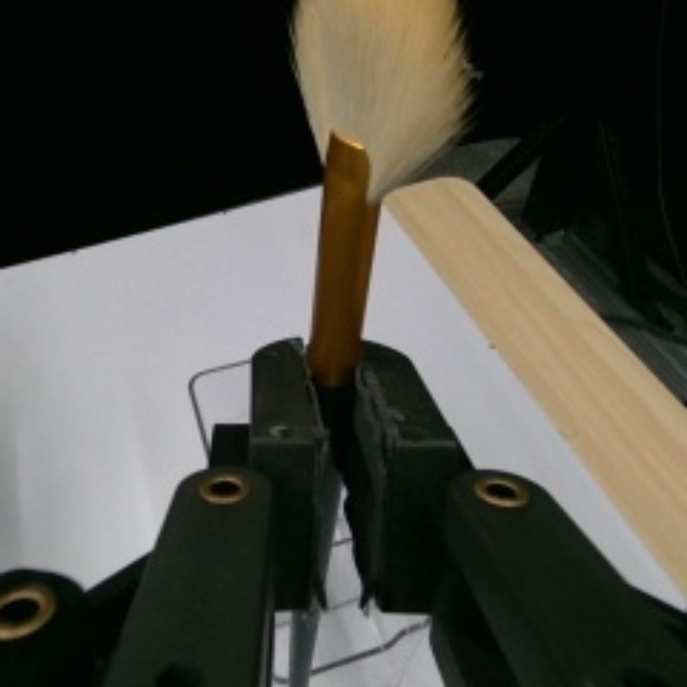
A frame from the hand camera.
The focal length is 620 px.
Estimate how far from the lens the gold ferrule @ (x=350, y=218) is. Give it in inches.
The gold ferrule @ (x=350, y=218) sits about 3.4 in away.
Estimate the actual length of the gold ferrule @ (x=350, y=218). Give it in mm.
Probably 37 mm.
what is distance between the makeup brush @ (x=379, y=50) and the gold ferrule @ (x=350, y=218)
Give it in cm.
Close to 2.2 cm.
